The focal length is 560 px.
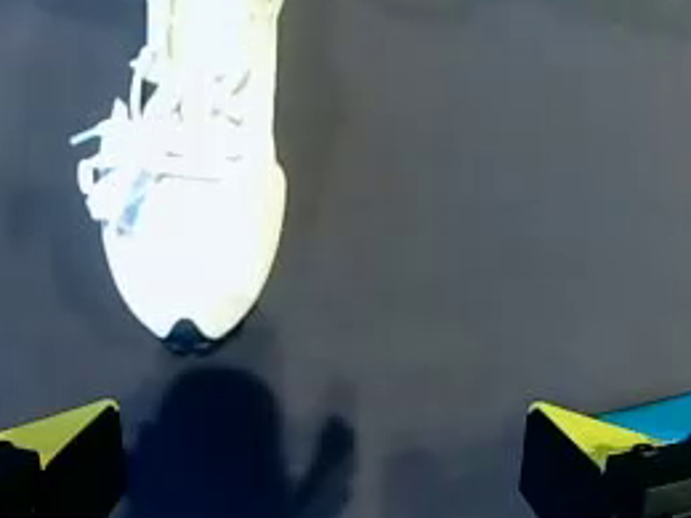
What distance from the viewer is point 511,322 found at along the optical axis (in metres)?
0.365

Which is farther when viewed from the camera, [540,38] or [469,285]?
[540,38]

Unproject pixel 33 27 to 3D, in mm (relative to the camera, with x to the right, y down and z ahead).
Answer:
(-222, -161, 329)

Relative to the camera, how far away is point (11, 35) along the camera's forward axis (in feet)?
1.064

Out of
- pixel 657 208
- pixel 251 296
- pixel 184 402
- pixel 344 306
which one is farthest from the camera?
pixel 657 208

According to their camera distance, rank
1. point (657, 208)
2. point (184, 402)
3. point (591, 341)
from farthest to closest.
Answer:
point (657, 208), point (591, 341), point (184, 402)

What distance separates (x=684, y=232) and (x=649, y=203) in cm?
4.5

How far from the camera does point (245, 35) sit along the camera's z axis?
27.2 cm

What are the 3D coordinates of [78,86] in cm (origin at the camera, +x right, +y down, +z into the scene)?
(-17.8, -11.3, 33.0)

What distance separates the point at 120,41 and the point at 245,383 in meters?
0.242

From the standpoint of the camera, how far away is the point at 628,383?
37.7cm

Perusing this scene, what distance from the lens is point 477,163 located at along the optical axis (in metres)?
0.378

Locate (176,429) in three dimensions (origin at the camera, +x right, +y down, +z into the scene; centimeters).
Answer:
(-9.9, 10.3, 31.3)

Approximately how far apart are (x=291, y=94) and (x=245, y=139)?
100mm

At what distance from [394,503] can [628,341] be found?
209 millimetres

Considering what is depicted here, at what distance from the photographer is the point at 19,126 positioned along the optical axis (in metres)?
0.318

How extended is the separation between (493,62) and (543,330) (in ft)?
0.661

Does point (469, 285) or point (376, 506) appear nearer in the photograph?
point (376, 506)

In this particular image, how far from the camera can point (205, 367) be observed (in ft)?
1.057

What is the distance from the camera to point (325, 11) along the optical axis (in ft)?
1.228

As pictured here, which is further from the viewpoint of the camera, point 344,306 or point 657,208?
point 657,208

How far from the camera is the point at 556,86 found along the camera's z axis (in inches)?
15.92

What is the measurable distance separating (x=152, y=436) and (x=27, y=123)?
0.712 feet
